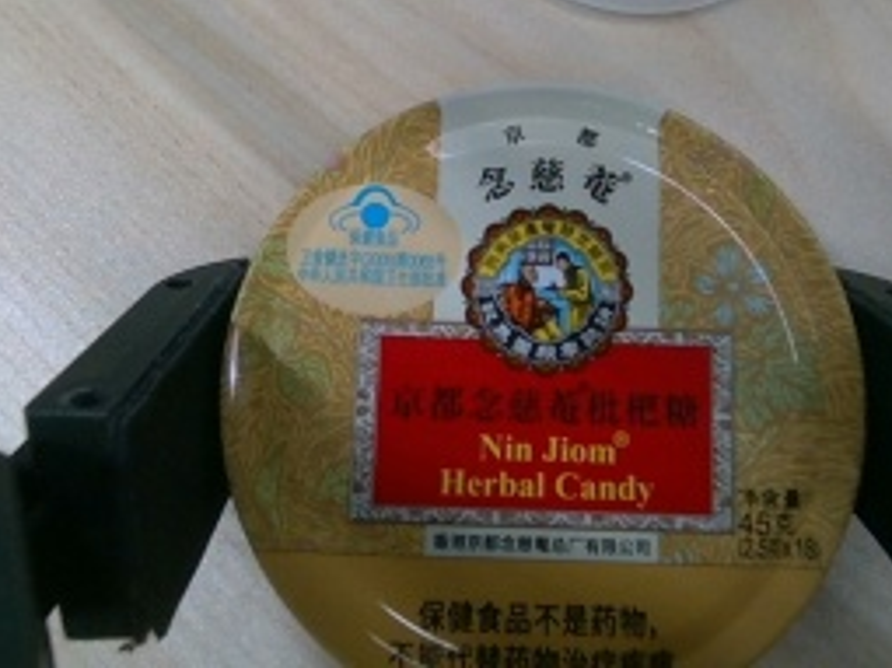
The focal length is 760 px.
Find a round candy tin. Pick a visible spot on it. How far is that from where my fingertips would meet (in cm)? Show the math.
Where the fingertips would meet: pixel (509, 306), depth ≈ 11.2 cm
Round candy tin: pixel (547, 393), depth ≈ 7.1 cm
Forward = object depth - fingertip depth = 7.1 - 11.2 = -4.1 cm
Right of the fingertips ≈ 0.0 cm
Down from the fingertips ≈ 0.5 cm
Distance = √(forward² + right² + down²) = √((-4.1)² + 0.0² + 0.5²) = 4.1 cm
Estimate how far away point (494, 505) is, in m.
0.070
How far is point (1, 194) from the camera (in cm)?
10.8
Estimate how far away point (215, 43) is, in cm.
11.1
